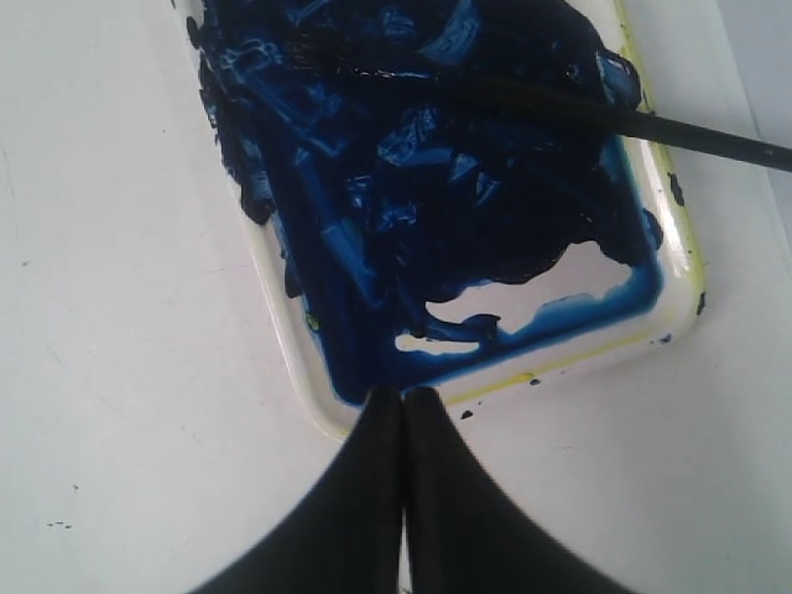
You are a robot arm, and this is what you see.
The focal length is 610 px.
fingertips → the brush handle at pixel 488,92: 20.5 centimetres
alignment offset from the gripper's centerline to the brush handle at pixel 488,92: right 4.1 centimetres, up 4.9 centimetres
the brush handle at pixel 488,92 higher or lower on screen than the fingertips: higher
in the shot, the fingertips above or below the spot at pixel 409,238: below
